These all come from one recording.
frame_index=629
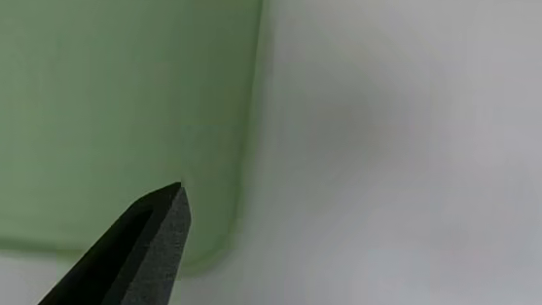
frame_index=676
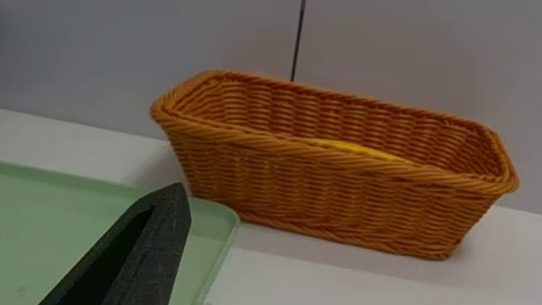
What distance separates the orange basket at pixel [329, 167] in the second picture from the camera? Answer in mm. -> Close to 477 millimeters.
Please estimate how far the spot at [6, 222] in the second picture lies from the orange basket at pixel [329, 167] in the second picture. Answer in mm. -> approx 230 millimeters
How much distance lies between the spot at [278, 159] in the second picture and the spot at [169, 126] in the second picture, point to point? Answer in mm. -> Just about 82 millimeters.
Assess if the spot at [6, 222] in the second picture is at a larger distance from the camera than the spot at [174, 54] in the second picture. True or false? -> false
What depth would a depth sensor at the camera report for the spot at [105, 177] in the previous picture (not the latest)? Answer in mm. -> Around 349 millimeters.
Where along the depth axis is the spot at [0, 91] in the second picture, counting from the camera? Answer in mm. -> The spot at [0, 91] in the second picture sits about 722 millimeters away.
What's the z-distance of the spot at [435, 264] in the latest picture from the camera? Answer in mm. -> I'd say 498 millimeters.
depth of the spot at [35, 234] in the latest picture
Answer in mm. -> Depth: 461 millimeters.
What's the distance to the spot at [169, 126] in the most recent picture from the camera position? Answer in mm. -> It's about 485 millimeters away.
